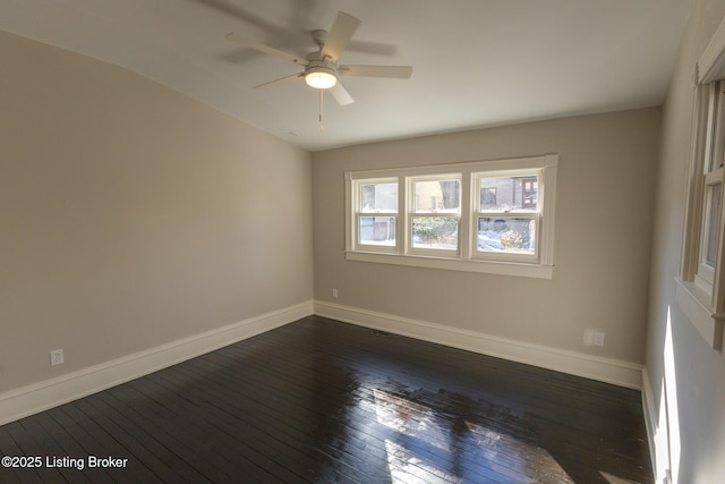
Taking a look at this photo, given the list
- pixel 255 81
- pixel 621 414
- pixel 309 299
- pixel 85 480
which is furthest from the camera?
pixel 309 299

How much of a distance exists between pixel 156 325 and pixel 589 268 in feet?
13.9

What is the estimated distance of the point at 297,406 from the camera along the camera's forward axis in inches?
105

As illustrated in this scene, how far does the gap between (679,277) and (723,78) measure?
89 cm

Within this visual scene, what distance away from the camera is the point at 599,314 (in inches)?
119

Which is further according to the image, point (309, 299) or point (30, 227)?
point (309, 299)

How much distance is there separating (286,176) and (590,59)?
3550 mm

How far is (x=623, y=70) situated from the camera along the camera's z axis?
90.4 inches

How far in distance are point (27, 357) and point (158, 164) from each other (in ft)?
6.26

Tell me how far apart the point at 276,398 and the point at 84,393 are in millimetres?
1670

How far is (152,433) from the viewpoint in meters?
2.34

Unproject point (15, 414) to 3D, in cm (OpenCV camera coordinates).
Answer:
(-264, 131, 251)

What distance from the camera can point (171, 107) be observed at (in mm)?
3354

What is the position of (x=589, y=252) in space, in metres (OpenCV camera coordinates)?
(2.09, 0.09, 3.03)

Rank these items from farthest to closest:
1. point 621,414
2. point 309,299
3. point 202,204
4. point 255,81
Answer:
point 309,299
point 202,204
point 255,81
point 621,414

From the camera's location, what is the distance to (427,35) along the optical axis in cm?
216

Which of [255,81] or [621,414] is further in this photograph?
[255,81]

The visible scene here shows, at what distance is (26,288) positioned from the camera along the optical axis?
8.39 ft

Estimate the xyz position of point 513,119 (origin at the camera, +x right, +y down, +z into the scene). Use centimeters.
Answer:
(148, -120, 322)

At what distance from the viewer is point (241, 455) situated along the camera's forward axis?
7.01 ft

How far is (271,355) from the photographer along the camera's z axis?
364cm

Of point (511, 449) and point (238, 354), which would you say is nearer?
point (511, 449)

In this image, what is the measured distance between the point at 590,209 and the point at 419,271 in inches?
73.5
